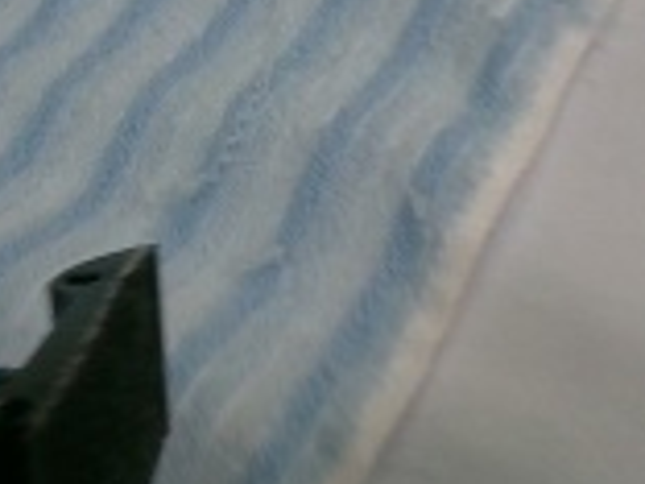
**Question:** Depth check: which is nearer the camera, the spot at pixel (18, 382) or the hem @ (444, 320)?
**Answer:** The spot at pixel (18, 382)

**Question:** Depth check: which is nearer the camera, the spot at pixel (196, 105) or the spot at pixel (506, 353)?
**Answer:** The spot at pixel (506, 353)

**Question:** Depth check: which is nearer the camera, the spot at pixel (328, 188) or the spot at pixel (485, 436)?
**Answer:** The spot at pixel (485, 436)

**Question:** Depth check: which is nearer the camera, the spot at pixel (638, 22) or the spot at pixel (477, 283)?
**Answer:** The spot at pixel (477, 283)

